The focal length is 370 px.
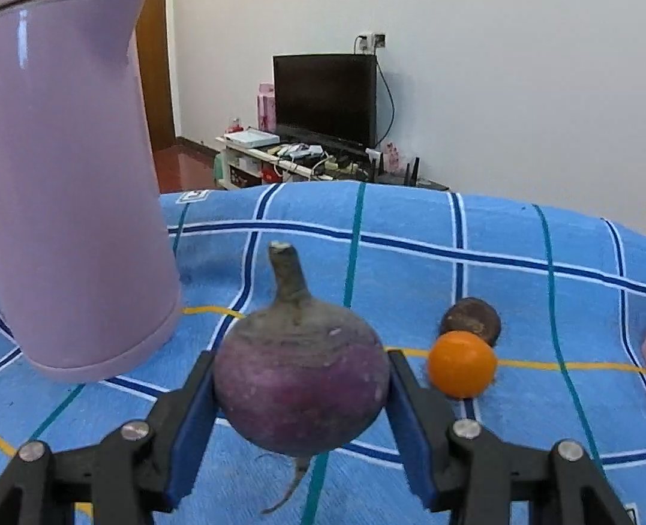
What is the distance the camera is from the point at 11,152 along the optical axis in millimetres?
121

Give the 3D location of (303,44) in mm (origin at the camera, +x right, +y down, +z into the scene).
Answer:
(-96, -1283, 1891)

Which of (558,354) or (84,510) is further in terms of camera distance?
(558,354)

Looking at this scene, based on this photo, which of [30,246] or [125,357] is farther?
[125,357]

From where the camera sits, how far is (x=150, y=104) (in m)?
3.547

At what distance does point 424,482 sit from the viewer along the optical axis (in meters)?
0.068

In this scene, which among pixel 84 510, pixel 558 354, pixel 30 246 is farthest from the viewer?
pixel 558 354

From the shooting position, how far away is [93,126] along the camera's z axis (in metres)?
0.146

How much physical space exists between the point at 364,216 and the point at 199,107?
3.582 m

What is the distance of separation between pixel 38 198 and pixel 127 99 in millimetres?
73

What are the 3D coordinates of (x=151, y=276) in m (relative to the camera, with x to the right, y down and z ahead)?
(-0.105, 0.009, 0.209)

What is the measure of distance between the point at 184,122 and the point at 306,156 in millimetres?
2647

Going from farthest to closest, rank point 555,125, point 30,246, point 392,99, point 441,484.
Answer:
1. point 392,99
2. point 555,125
3. point 30,246
4. point 441,484

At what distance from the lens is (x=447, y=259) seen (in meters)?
0.258

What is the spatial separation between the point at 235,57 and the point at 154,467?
2.992m

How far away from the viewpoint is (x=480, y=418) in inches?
7.03

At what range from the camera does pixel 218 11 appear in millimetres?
2475

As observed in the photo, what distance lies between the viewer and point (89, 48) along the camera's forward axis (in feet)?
0.414

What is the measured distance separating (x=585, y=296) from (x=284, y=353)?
263mm

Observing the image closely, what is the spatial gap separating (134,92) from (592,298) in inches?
13.90

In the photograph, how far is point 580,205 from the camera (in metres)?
1.072

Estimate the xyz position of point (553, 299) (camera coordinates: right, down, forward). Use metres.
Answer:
(0.175, 0.027, 0.239)

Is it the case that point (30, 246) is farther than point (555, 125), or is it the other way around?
point (555, 125)
